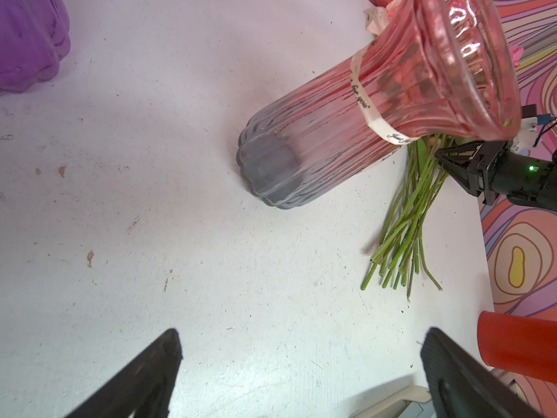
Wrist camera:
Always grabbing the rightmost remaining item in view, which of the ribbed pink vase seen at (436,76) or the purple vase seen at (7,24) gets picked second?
The purple vase.
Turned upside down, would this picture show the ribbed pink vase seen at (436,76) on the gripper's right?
No.
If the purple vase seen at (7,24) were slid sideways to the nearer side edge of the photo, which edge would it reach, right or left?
Left.
